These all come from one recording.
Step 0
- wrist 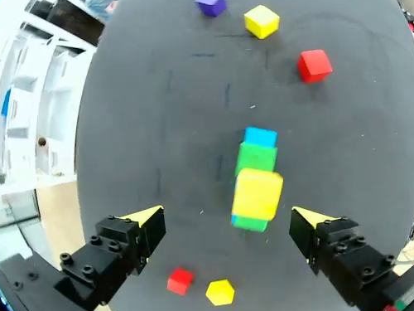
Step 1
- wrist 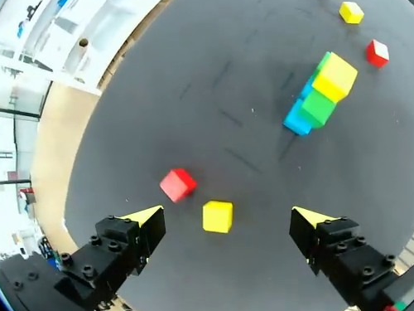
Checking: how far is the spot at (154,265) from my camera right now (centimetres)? 26.6
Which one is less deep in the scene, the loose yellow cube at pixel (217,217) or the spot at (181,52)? loose yellow cube at pixel (217,217)
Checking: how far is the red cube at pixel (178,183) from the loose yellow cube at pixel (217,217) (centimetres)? 6.3
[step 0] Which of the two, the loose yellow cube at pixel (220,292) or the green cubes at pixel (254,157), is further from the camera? loose yellow cube
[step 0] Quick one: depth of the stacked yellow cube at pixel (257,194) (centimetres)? 11.6
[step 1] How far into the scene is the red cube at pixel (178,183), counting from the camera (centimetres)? 21.5
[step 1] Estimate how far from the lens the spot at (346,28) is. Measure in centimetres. 15.8
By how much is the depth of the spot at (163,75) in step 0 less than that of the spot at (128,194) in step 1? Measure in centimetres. 5.2
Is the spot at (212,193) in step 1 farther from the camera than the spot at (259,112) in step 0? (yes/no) Yes.
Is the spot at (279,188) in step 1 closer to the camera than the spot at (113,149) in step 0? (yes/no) Yes.
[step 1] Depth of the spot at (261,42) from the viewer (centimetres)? 20.7
